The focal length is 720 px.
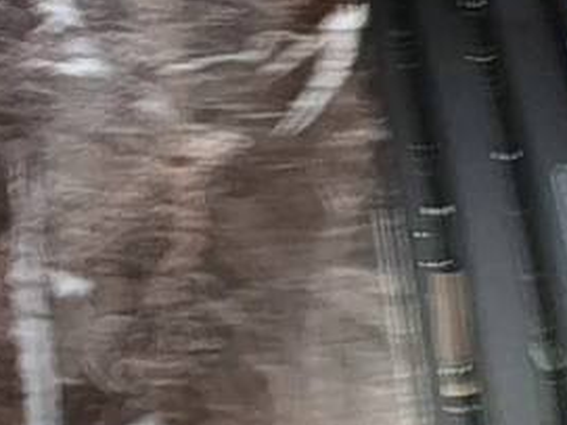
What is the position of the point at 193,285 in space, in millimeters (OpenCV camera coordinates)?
(-27, 22, 215)

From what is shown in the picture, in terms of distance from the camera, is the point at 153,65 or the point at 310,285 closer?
the point at 310,285

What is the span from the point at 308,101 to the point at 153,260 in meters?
0.07

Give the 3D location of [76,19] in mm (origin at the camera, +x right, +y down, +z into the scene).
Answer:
(-76, -69, 248)

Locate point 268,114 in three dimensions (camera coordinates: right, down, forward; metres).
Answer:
(-0.005, -0.032, 0.235)

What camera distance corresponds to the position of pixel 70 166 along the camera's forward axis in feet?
0.75

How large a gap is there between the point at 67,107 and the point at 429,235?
0.13 m

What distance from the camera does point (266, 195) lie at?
22.5 cm

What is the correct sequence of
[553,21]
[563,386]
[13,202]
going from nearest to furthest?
[563,386] < [13,202] < [553,21]

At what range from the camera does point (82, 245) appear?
21.9 centimetres

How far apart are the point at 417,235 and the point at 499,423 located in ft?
0.21

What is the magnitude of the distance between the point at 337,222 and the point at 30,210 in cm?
9.9

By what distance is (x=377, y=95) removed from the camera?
0.778 feet

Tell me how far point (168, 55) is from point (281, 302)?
0.09 meters

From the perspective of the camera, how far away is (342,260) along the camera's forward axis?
218mm

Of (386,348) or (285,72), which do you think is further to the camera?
(285,72)

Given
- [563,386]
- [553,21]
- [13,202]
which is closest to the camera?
[563,386]

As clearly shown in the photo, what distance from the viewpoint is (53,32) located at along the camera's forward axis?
24.6 cm

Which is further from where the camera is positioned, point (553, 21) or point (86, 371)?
point (553, 21)

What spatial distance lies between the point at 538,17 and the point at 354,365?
14.4 centimetres

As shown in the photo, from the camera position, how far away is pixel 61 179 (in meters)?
0.23

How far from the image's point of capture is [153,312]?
0.697 feet

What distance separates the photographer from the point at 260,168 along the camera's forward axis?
228mm
